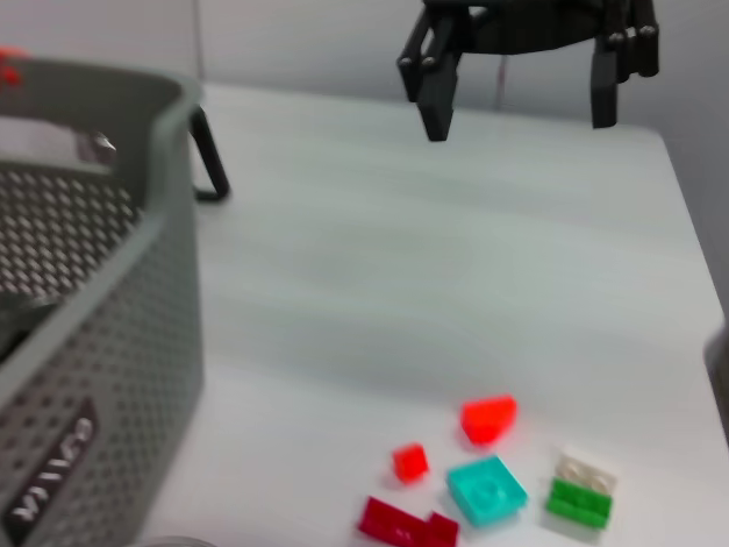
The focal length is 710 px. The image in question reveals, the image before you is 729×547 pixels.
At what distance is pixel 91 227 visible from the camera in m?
0.426

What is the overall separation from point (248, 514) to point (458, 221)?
343mm

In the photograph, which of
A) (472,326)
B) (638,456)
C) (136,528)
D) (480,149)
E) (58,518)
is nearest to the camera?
(58,518)

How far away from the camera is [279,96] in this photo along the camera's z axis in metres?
0.873

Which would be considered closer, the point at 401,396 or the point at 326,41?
the point at 401,396

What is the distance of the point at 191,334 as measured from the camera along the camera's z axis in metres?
0.389

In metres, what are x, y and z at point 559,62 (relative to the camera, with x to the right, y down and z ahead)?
(0.240, -0.260, 0.882)

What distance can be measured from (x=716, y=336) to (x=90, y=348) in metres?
0.435

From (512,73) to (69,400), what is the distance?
0.758 m

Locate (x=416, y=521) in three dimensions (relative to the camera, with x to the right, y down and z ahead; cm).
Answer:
(2.6, 12.5, 35.8)

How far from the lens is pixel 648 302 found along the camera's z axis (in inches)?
21.07

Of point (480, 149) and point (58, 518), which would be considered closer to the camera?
point (58, 518)

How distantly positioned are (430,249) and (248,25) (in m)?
0.468

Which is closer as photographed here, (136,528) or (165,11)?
(136,528)

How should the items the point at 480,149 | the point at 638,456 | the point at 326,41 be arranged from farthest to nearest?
1. the point at 326,41
2. the point at 480,149
3. the point at 638,456

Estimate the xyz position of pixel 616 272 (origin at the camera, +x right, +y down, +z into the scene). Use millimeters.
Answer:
(200, 0, 568)

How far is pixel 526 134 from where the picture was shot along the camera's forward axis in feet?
2.622

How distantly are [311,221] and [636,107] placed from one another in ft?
1.608

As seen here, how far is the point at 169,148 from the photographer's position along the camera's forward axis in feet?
1.008

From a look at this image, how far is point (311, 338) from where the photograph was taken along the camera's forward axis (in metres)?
0.486

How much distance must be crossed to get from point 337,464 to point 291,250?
0.225 metres

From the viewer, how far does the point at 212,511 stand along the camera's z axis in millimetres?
367

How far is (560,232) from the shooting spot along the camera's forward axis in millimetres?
618
